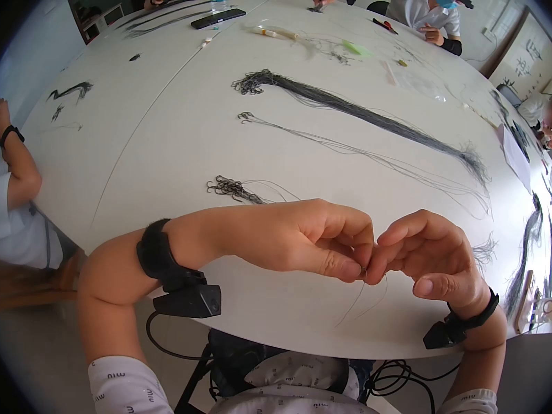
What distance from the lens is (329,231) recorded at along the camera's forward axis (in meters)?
0.147

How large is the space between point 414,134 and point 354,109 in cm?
11.9

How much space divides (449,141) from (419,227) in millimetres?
340

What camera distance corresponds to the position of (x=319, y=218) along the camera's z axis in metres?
0.139

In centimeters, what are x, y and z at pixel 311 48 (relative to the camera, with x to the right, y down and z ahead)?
(7.2, -34.6, 36.0)

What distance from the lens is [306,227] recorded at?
5.49 inches

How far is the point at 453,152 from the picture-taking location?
0.292 m

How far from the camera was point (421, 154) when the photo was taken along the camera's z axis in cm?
28.3

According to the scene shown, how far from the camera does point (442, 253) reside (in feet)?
0.426

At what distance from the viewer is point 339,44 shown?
371mm

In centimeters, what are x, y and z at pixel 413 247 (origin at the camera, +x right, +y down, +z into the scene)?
(11.0, 3.3, 14.1)

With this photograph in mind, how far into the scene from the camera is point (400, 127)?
301mm

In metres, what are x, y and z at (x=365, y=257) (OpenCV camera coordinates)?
(0.066, 0.038, 0.143)

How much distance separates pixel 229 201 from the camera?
0.839 ft
